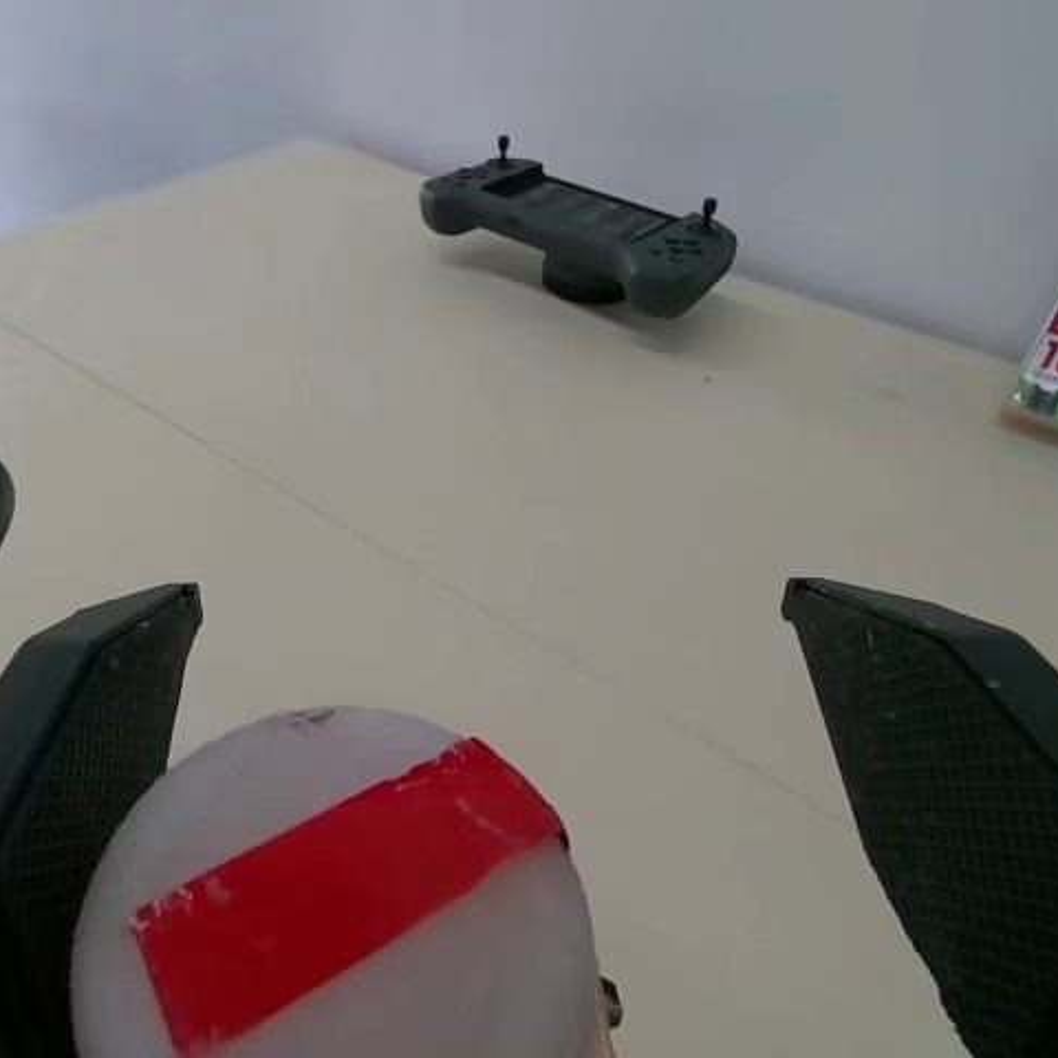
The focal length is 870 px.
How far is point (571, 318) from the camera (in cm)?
56.3
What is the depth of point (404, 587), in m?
0.366
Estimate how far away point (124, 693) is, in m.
0.079
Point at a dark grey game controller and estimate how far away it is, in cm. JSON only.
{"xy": [611, 247], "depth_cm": 51.6}
